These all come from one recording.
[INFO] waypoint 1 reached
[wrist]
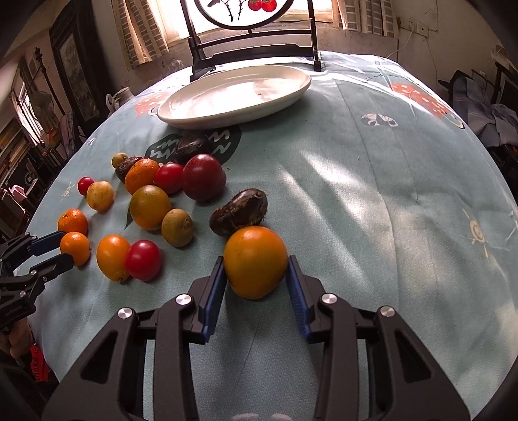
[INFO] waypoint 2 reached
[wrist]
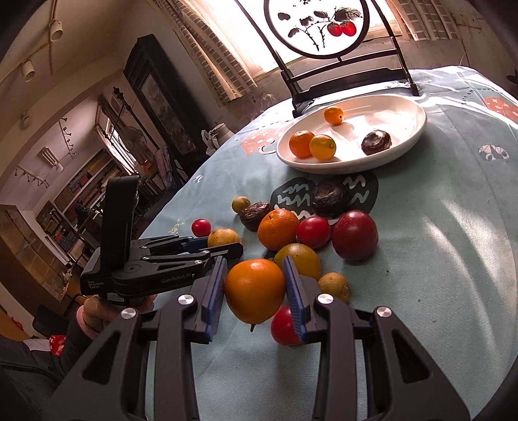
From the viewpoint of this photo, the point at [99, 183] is 3.511 meters away.
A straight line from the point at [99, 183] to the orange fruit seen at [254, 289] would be 5.003 meters long.
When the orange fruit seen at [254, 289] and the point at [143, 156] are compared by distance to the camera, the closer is the orange fruit seen at [254, 289].
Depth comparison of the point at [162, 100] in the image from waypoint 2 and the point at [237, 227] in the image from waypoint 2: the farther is the point at [162, 100] in the image from waypoint 2.
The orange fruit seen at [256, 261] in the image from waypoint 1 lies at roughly 0.100 meters from the camera.
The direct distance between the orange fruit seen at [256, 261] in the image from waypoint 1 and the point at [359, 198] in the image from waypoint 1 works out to 0.099 meters.
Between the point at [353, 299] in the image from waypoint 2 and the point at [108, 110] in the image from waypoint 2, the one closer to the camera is the point at [353, 299] in the image from waypoint 2.
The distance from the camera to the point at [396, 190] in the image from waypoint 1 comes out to 0.139 meters.
